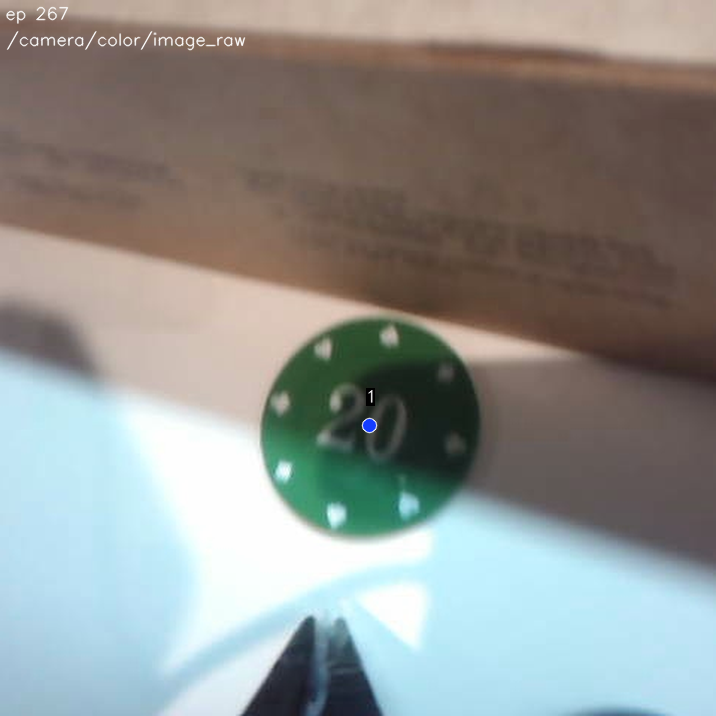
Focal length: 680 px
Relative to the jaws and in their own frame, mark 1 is 0.5 centimeters to the right, 1.1 centimeters up and 3.0 centimeters forward.
